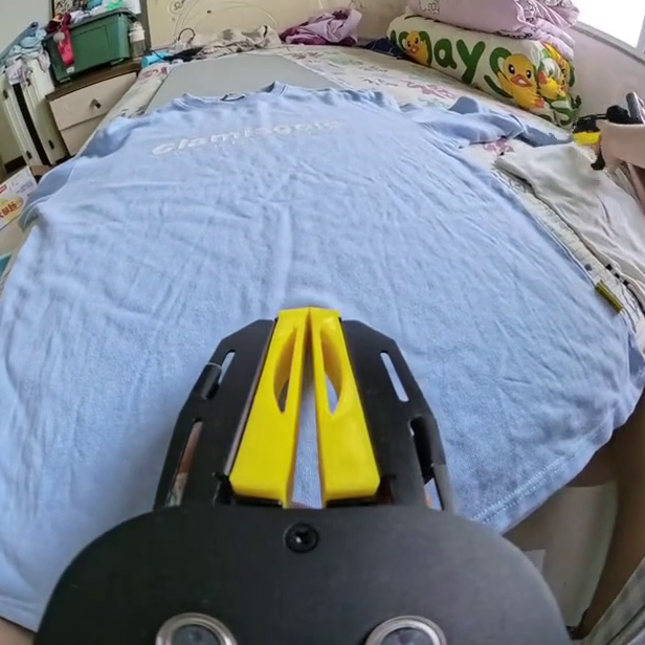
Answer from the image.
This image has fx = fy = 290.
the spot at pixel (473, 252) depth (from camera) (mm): 253
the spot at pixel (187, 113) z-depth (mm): 419
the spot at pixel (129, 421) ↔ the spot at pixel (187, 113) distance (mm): 537
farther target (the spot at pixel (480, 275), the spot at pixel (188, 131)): spot at pixel (188, 131)
